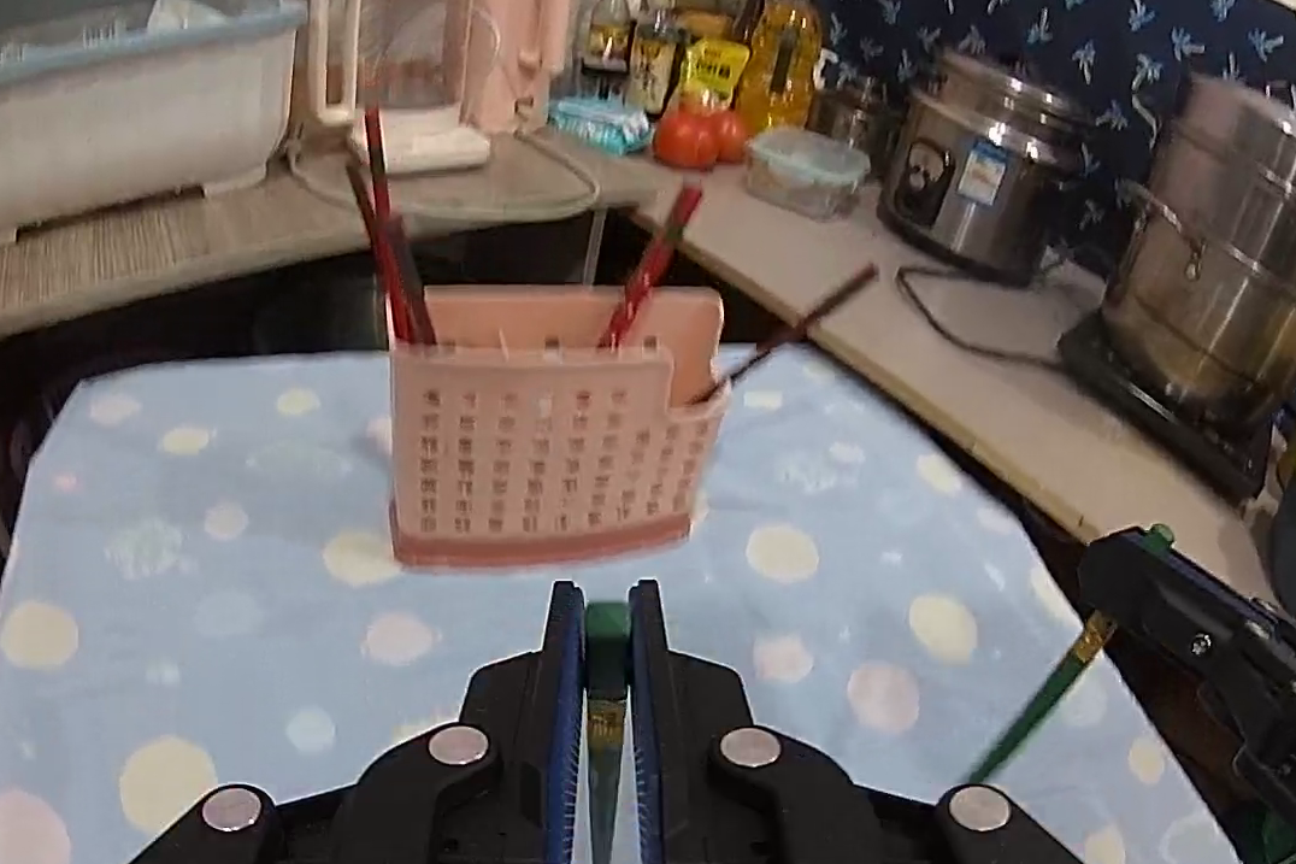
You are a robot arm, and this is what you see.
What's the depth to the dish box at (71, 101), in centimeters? Approximately 46.1 cm.
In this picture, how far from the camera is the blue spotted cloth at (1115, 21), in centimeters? Close to 76.0 cm.
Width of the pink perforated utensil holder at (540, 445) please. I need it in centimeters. Roughly 17.8 cm.
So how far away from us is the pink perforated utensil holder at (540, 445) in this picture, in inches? Somewhere near 15.0 in.
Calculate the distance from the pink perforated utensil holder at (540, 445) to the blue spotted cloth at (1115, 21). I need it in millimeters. Roughly 1021 mm in a straight line.
